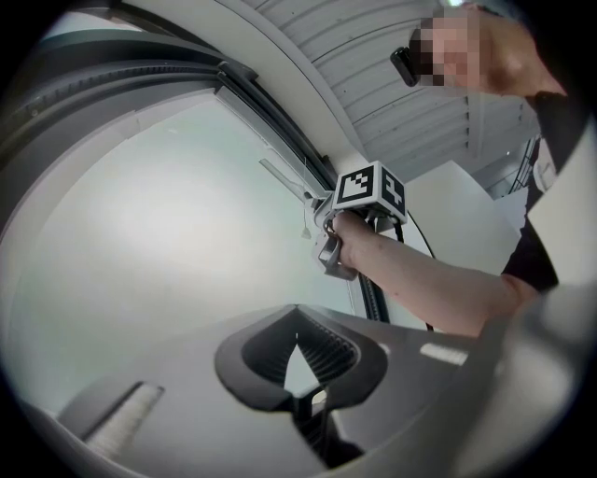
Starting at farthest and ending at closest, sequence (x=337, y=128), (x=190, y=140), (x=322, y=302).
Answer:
(x=337, y=128) → (x=322, y=302) → (x=190, y=140)

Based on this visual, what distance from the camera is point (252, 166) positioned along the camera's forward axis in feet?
1.068

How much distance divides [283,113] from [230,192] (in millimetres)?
1053

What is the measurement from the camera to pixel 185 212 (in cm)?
15.2

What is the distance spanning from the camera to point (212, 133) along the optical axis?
243 millimetres

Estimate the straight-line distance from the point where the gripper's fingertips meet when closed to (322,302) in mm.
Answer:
246

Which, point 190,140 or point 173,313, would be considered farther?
point 190,140

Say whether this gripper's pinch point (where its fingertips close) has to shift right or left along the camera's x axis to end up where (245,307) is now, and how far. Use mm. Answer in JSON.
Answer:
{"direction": "left", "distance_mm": 76}

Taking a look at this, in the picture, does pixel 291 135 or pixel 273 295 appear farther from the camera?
pixel 291 135

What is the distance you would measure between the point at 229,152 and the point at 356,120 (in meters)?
1.512

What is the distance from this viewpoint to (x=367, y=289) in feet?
1.552

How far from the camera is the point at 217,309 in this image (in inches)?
5.54

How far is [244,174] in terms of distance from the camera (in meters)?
0.288

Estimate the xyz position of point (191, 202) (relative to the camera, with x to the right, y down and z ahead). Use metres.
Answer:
(-0.145, -0.049, 0.165)

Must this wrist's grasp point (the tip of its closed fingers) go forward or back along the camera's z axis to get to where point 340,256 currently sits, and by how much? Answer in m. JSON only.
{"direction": "forward", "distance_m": 0.084}

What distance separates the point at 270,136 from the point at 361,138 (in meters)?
1.360

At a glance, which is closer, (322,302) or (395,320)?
(322,302)

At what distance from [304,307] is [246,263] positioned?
135 mm

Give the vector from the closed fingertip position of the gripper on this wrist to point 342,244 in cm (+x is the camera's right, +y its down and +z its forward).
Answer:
(5.6, -4.5, 8.3)

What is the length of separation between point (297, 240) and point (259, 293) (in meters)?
0.180

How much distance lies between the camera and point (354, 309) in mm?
466

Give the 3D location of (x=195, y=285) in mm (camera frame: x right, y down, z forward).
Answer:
(-113, 52, 132)

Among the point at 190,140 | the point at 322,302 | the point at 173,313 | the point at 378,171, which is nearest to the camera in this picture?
the point at 173,313

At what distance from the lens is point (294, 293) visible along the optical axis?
0.854ft

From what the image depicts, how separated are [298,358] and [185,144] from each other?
1.352ft

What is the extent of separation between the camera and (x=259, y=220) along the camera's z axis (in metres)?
0.270

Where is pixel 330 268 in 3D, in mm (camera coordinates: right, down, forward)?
(48, 44, 199)
